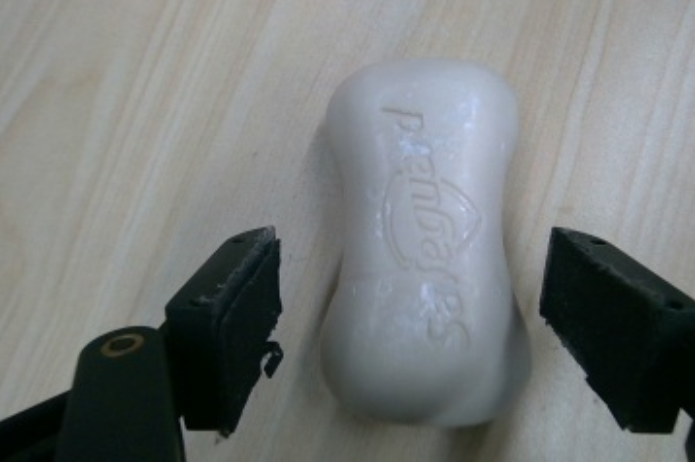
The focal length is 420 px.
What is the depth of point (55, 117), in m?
0.145
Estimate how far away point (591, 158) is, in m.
0.129
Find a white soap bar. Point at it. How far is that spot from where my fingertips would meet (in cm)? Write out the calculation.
Where the fingertips would meet: pixel (410, 257), depth: about 11.4 cm
White soap bar: pixel (418, 354), depth: about 9.4 cm
Ahead = object depth - fingertip depth = 9.4 - 11.4 = -2.0 cm
Right of the fingertips: about 0.0 cm
Down from the fingertips: about 2.0 cm
Distance = sqrt(ahead^2 + right^2 + down^2) = sqrt((-2.0)^2 + 0.0^2 + 2.0^2) = 2.8 cm
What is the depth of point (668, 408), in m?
0.068
